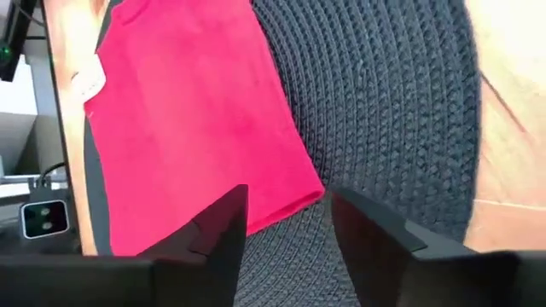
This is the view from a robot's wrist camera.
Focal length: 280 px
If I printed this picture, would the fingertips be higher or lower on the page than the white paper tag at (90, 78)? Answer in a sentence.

In the picture, the fingertips appear lower than the white paper tag at (90, 78).

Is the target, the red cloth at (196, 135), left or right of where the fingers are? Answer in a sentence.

To line up with the red cloth at (196, 135), the gripper must shift left.

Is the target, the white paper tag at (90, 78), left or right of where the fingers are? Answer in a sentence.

To line up with the white paper tag at (90, 78), the gripper must shift left.

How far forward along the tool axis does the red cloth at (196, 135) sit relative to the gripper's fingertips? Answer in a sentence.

The fingertips would draw even with the red cloth at (196, 135) after a forward move of 8.3 cm.

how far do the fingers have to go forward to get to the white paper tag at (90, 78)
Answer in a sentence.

Along the gripper's pointing direction, the white paper tag at (90, 78) lies ahead of the fingertips by 21.3 cm.

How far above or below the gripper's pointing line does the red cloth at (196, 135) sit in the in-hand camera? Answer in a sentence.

In the wrist camera image, the vertical offset of the red cloth at (196, 135) from the gripper's pointing line is 0.2 cm up.

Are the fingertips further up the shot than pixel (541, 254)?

Yes.

